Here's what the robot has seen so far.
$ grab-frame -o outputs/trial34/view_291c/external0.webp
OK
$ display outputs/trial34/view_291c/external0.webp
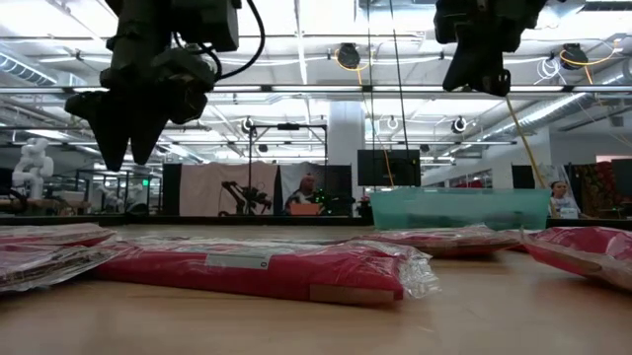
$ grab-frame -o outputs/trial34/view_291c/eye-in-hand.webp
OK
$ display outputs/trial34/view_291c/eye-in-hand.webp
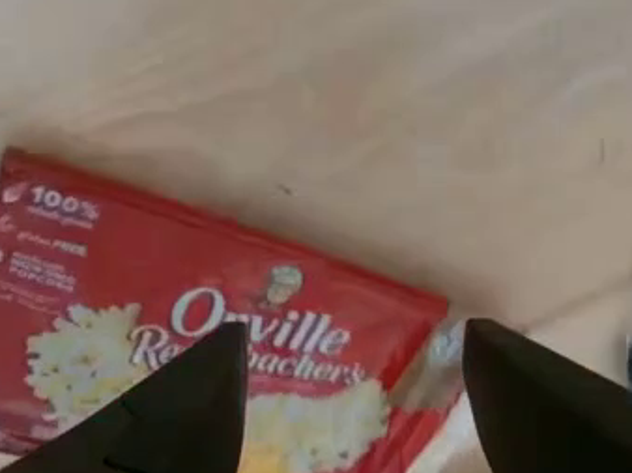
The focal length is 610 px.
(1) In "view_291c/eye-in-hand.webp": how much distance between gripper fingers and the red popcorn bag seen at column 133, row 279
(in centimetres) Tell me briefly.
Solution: I'd put it at 7.7 cm.
